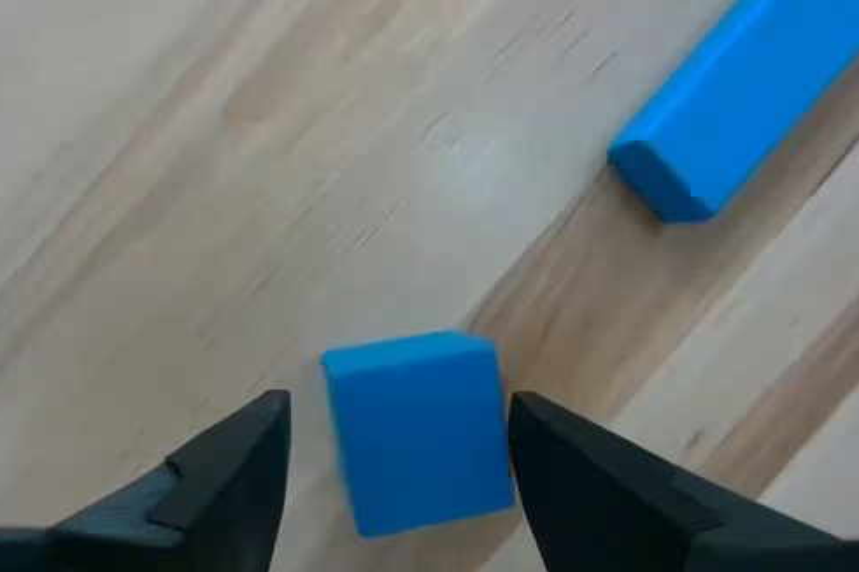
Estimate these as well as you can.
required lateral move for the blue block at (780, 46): right
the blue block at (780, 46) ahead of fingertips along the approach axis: 0.032 metres
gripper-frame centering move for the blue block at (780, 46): 0.077 metres right, 0.069 metres up
